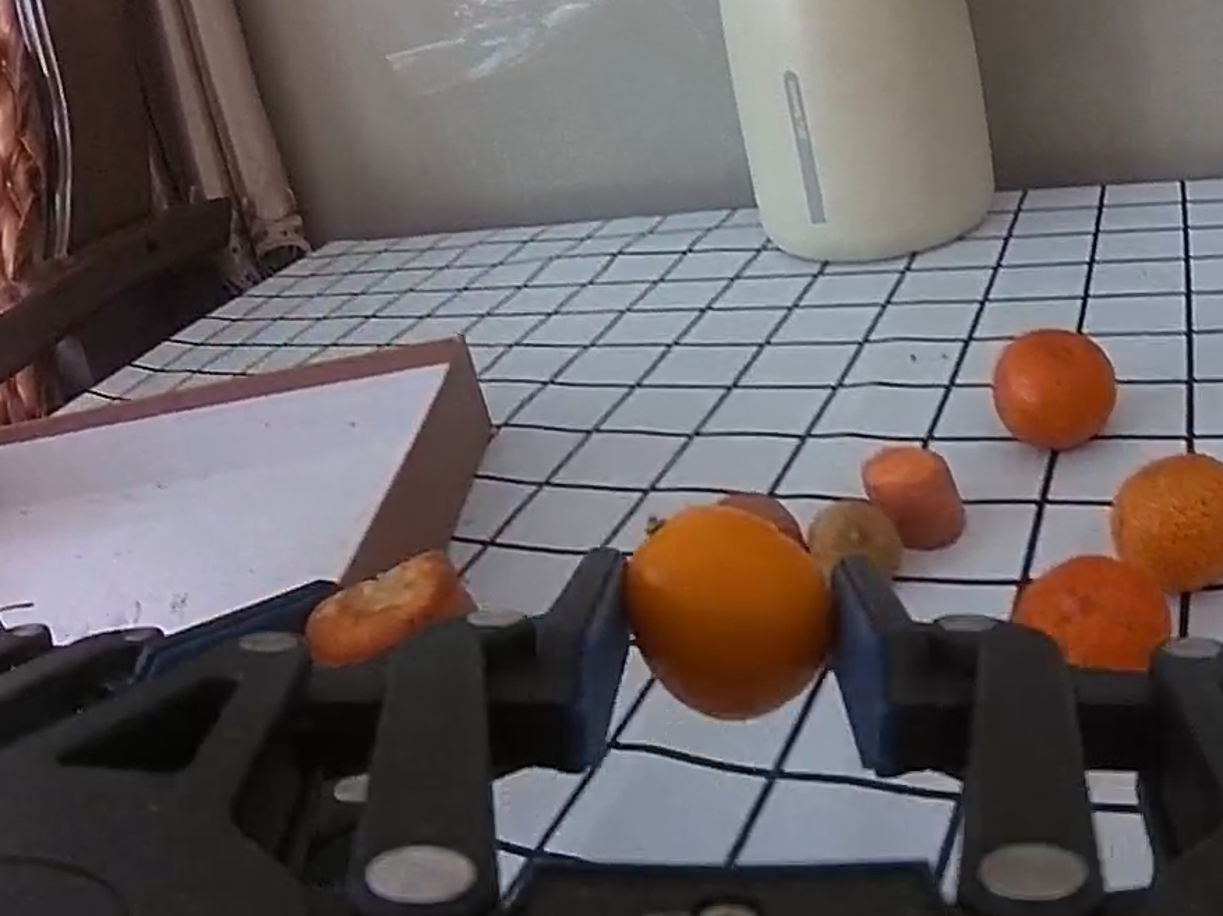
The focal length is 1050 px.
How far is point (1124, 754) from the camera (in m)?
0.087
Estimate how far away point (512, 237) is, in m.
0.726
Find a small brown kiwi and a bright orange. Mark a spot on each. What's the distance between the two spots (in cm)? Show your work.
Small brown kiwi: pixel (844, 520), depth ~ 29.2 cm
Bright orange: pixel (728, 608), depth ~ 12.5 cm
Gap across the image ~ 3.7 cm
Depth gap = 29.2 - 12.5 = 16.7 cm
Distance = sqrt(gap across the image**2 + depth gap**2) = sqrt(3.7**2 + 16.7**2) = 17.1 cm
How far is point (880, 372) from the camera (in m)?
0.425
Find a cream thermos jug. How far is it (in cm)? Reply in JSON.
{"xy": [852, 62], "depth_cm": 49.8}
